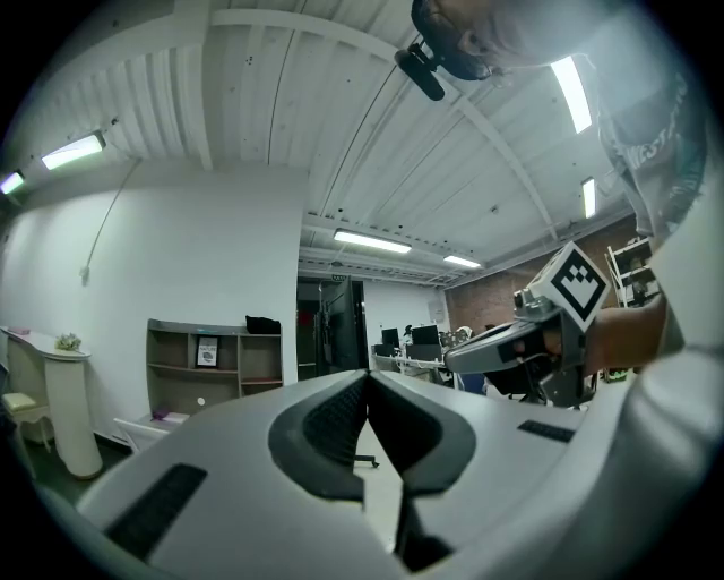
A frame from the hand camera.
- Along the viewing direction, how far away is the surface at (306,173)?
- 1.57 meters.
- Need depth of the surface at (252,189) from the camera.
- 1.24 meters.
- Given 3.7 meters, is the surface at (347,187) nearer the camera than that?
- Yes.
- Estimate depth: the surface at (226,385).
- 0.81 meters.
